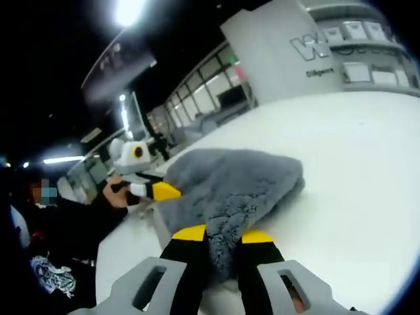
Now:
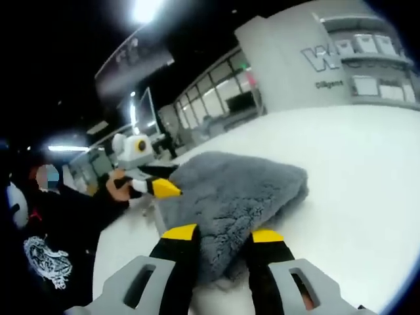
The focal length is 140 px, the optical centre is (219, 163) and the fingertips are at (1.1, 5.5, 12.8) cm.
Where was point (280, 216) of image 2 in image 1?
[276, 211]
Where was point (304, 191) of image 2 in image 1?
[301, 183]
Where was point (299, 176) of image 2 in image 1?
[295, 168]
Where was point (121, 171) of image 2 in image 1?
[118, 176]
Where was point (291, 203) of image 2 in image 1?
[288, 196]
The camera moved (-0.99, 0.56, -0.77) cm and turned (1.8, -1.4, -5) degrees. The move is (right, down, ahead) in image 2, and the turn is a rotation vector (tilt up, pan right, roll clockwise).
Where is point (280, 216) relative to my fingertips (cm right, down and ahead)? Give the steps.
Same point in image 1: (276, 211)
Lens distortion: too large to triangulate
Depth by eye ≈ 14.4 cm
Right of the camera ≈ 7.2 cm
Down from the camera ≈ 6.2 cm
Offset = (right, down, depth) − fingertips = (7.2, 6.2, 14.4) − (1.1, 5.5, 12.8) = (6.1, 0.7, 1.6) cm
If I closed now, would that point be between the fingertips? no
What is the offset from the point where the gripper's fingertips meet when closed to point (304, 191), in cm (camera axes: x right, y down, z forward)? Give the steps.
Same point in image 1: (301, 183)
Lens distortion: too large to triangulate
Depth by eye ≈ 14.0 cm
Right of the camera ≈ 10.1 cm
Down from the camera ≈ 3.2 cm
Offset = (right, down, depth) − fingertips = (10.1, 3.2, 14.0) − (1.1, 5.5, 12.8) = (9.0, -2.3, 1.2) cm
If I closed now, would that point be between the fingertips? no
